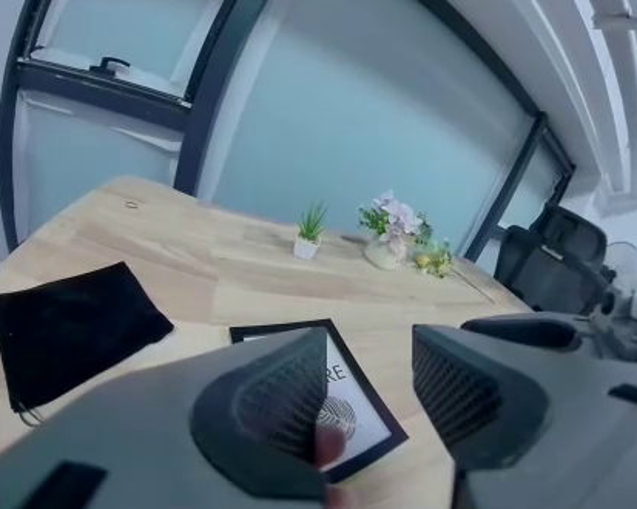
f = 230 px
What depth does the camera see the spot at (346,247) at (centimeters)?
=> about 63.6 cm
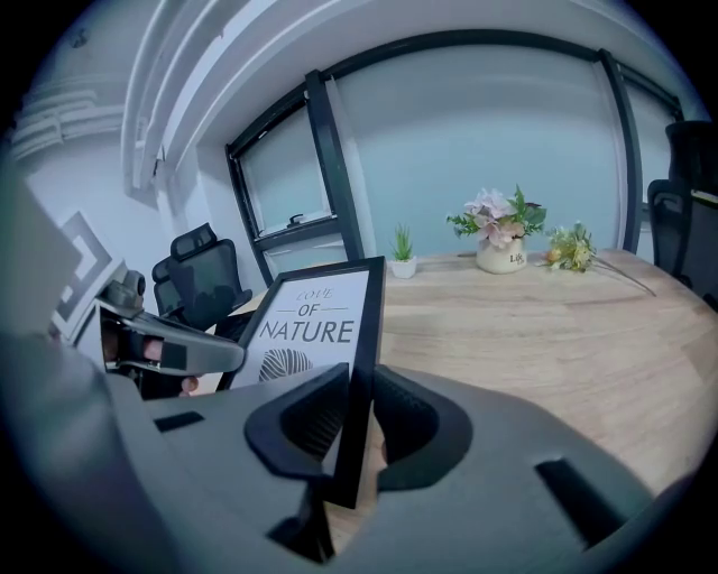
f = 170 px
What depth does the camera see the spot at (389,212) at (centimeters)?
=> about 83.9 cm
